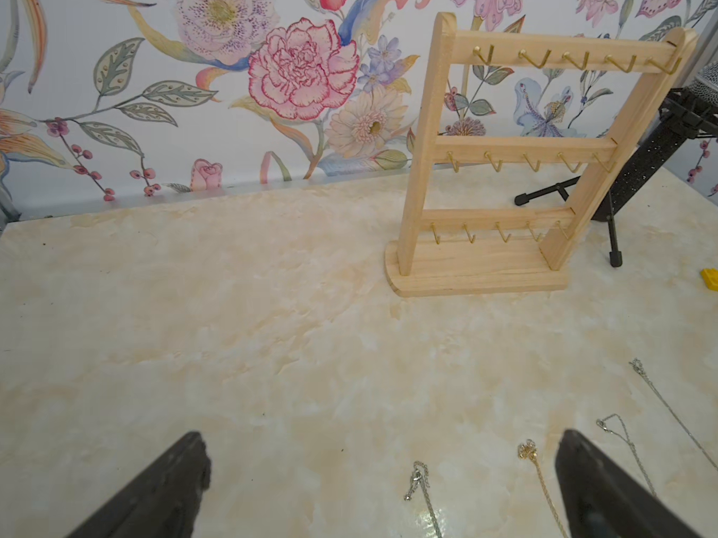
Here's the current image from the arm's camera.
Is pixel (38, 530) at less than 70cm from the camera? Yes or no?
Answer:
Yes
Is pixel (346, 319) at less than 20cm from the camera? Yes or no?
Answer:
No
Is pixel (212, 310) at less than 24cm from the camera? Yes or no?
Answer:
No
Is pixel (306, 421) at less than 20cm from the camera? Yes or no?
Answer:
No
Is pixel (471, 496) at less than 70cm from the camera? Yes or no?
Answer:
Yes
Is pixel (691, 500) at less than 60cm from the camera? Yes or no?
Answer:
Yes
